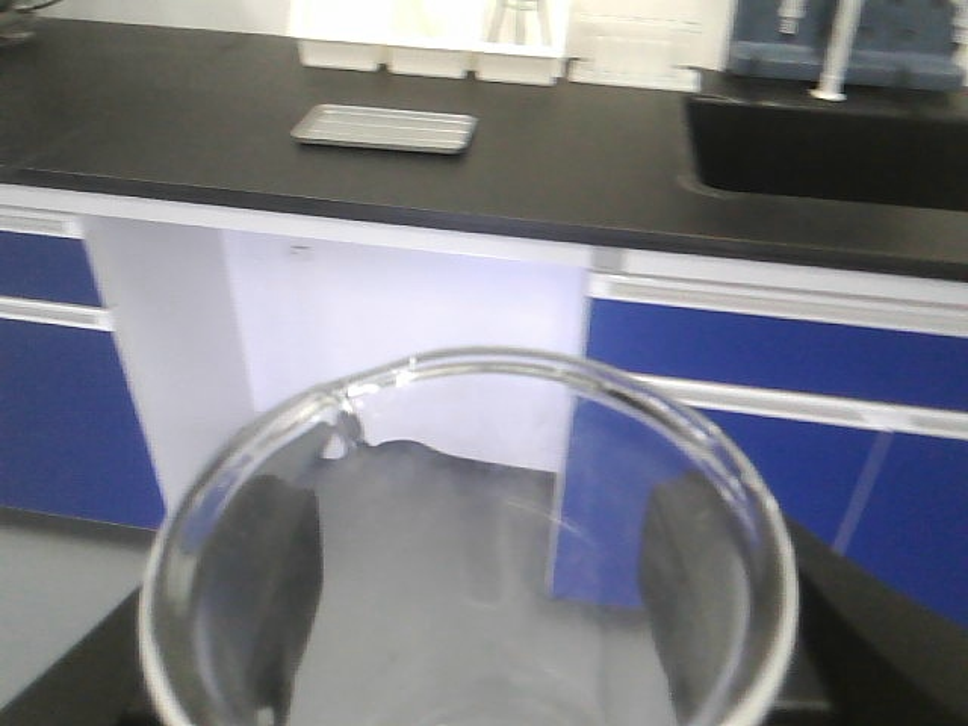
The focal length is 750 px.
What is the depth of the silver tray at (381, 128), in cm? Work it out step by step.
Physical size ≈ 25.0 cm
Opposite edges: (299, 122), (472, 136)
Apparent size = √((472 − 299)² + (136 − 122)²) = 174 px
Distance from the camera = focal length × physical size / apparent size = 750 × 25.0 / 174 = 107.8 cm
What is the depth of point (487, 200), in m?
0.897
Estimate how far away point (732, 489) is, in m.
0.098
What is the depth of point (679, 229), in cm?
84.5
